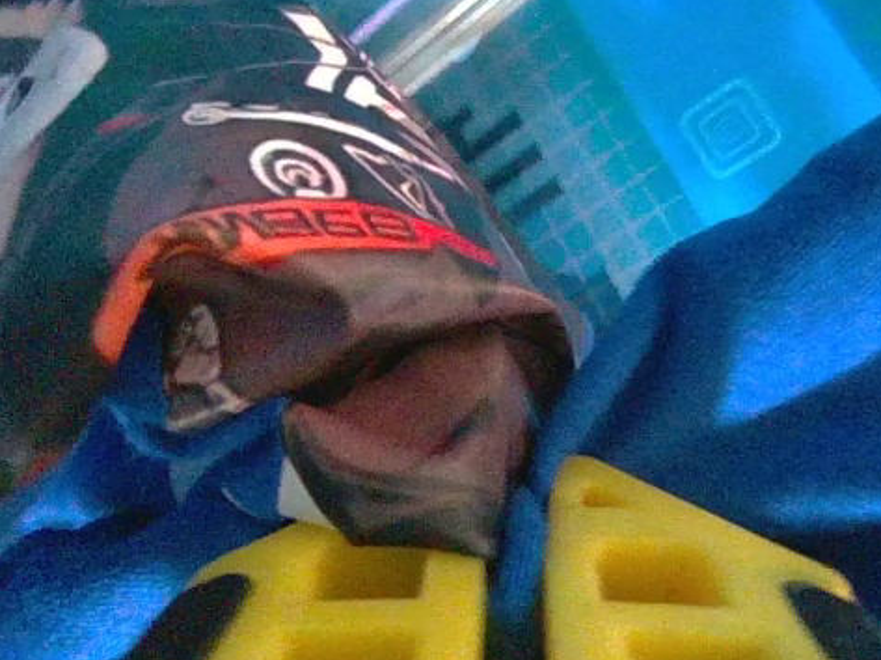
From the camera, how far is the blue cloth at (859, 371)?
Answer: approximately 0.097 m
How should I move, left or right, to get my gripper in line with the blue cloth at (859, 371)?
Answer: right
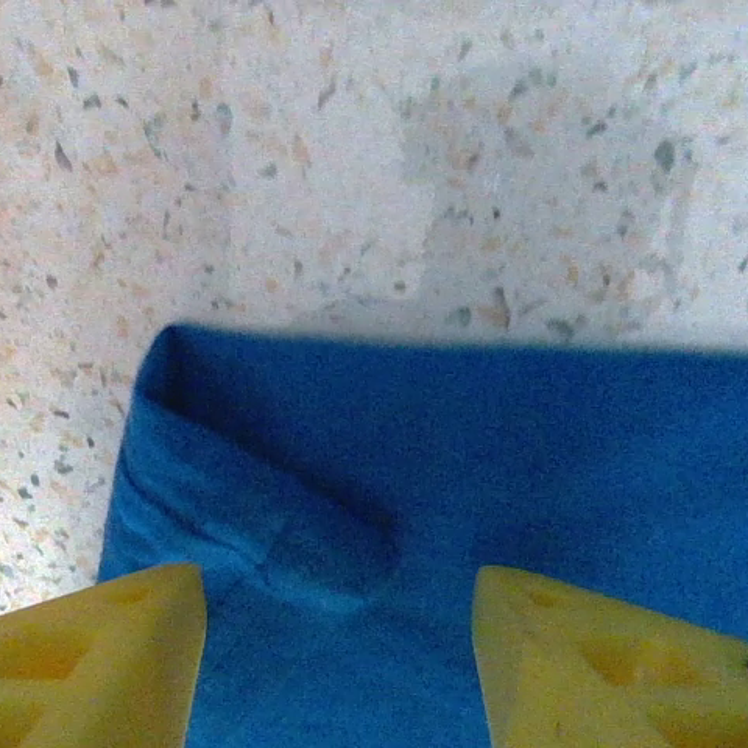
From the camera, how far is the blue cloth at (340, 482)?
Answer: approximately 0.100 m
